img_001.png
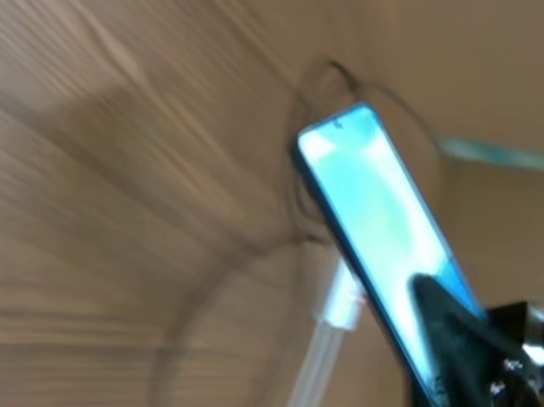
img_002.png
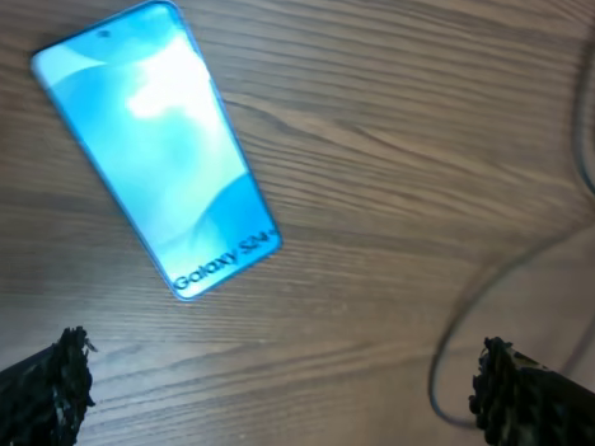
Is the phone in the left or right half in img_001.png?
Right.
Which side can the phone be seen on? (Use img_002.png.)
Left.
